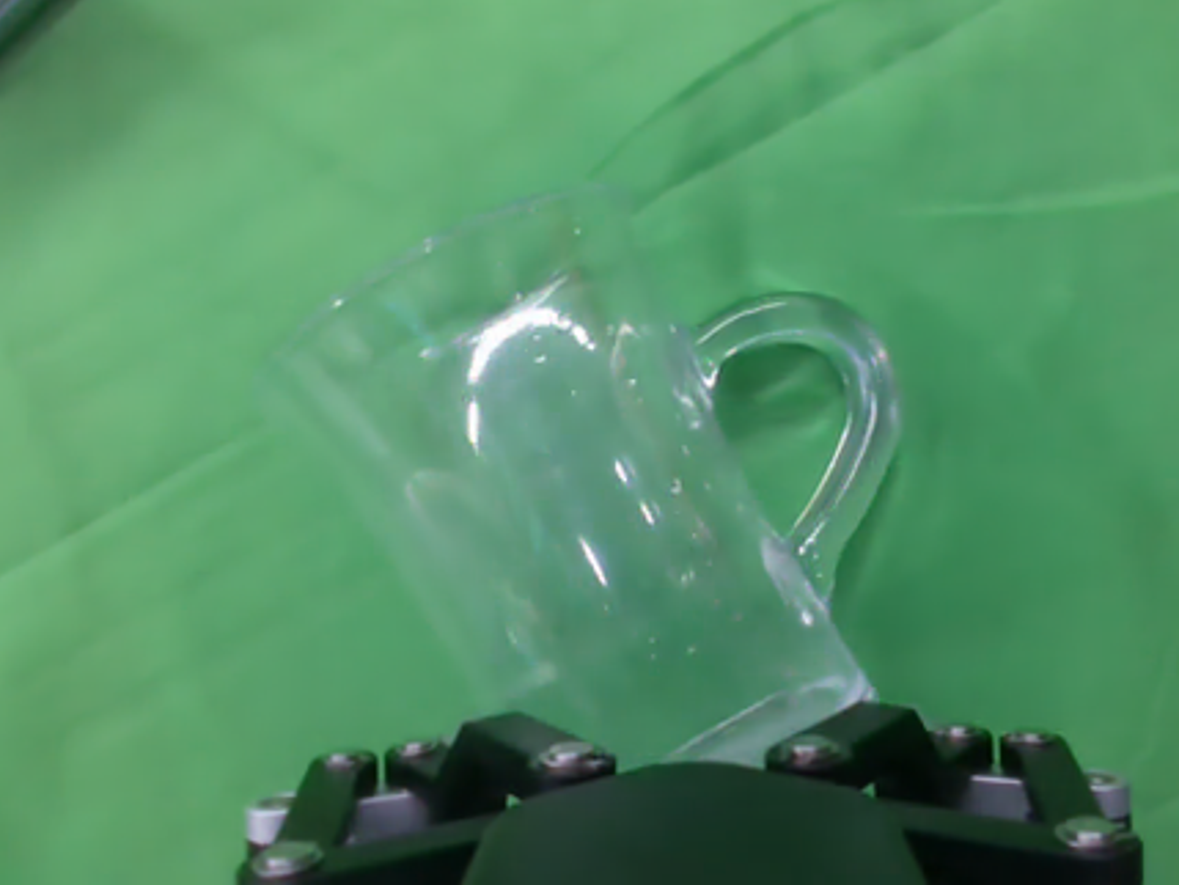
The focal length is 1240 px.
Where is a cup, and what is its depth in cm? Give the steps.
Position in the image: (498, 380)
Endpoints: (431, 618), (855, 317)
Apparent size = sqrt((855 - 431)^2 + (618 - 317)^2) = 520 px
Actual size ≈ 12.7 cm
Depth = focal length * actual size / apparent size = 1240 * 12.7 / 520 = 30.3 cm
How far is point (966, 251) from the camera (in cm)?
30.4
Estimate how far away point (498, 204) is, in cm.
31.9
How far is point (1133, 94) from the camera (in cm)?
30.2
